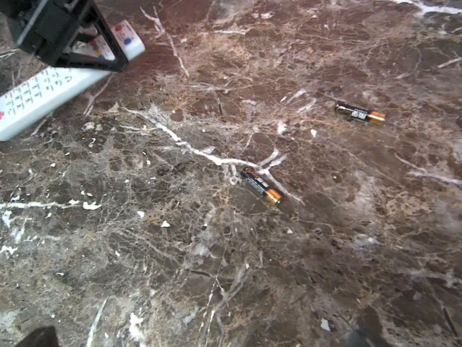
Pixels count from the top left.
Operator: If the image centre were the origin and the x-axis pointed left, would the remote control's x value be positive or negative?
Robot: positive
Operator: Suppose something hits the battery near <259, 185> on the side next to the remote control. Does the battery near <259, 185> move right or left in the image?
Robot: right
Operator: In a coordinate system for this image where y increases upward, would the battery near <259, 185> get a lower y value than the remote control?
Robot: yes
